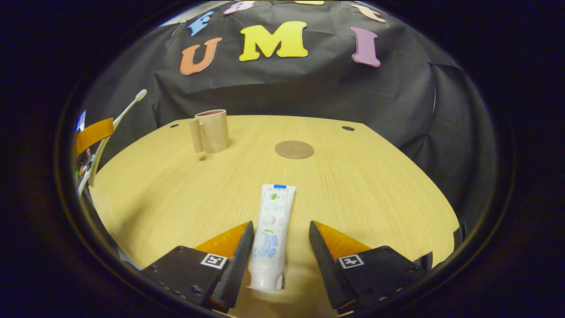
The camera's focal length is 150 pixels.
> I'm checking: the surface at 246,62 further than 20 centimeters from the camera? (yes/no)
yes
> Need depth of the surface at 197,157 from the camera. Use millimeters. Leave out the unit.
290
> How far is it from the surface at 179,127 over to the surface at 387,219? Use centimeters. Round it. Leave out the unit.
81
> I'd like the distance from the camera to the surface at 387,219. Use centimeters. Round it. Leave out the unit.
15
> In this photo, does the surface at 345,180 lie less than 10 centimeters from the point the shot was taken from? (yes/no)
no
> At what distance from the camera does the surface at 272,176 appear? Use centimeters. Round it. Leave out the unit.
24
